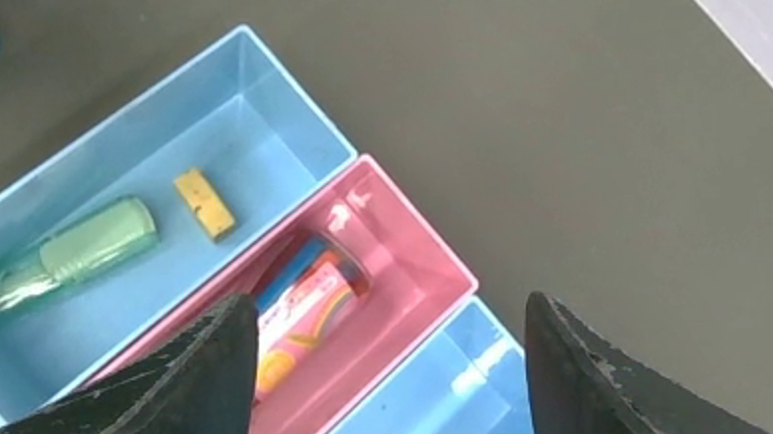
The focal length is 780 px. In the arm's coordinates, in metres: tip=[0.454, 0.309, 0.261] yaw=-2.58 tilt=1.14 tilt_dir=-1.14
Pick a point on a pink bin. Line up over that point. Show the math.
Pink bin: pixel (421, 281)
Spot straight below the gripper: (256, 361)
Gap right in the picture ≈ 0.076 m
Gap up in the picture ≈ 0.040 m
Picture right, in the arm's axes = (cos(yaw), sin(yaw)) = (cos(-2.58), sin(-2.58)) = (-0.846, -0.533)
Picture up, in the arm's axes = (-sin(yaw), cos(yaw)) = (0.533, -0.846)
Move = gap right × picture right + gap up × picture up = 0.076 × (-0.846, -0.533) + 0.040 × (0.533, -0.846) = (-0.043, -0.074) m
New position = tip + move = (0.454, 0.309) + (-0.043, -0.074) = (0.411, 0.235) m
Length of the move = √((-0.043)² + (-0.074)²) = 0.086 m
Lined up before the move (within 0.02 m)? 0.086 ≥ 0.02, so no
